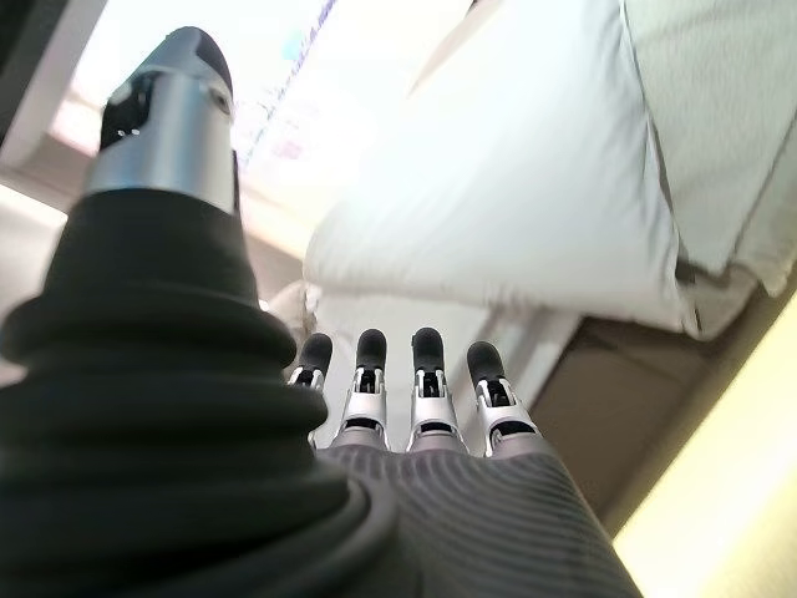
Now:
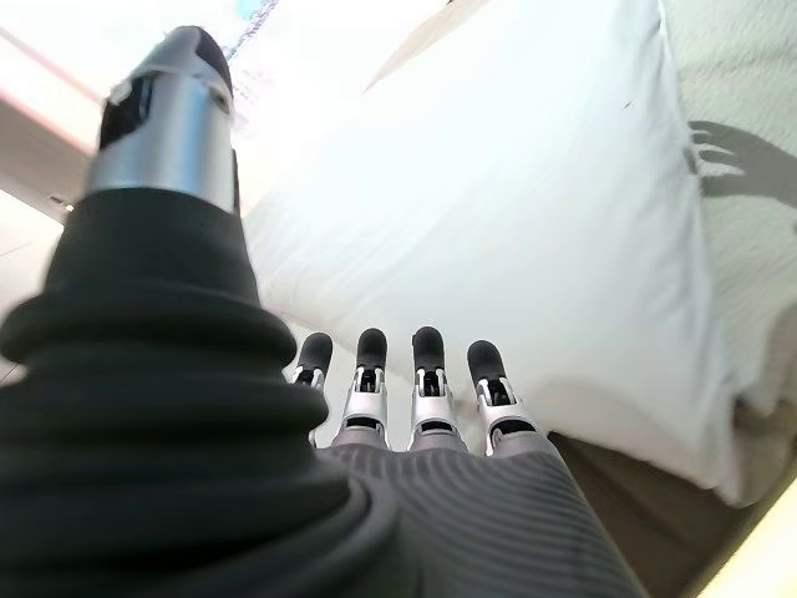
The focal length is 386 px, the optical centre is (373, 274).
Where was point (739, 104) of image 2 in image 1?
[682, 58]
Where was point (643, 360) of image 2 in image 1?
[617, 252]
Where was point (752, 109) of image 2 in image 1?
[693, 60]
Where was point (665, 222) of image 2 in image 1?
[627, 155]
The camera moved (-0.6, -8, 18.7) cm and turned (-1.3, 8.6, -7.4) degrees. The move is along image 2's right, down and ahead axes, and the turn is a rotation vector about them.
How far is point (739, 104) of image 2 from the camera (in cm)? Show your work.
Match in image 1: (682, 58)
Lens distortion: too large to triangulate
Depth by eye ≈ 41.1 cm
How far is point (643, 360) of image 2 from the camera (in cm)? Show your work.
Match in image 1: (617, 252)
Lens distortion: too large to triangulate
Depth by eye ≈ 34.7 cm
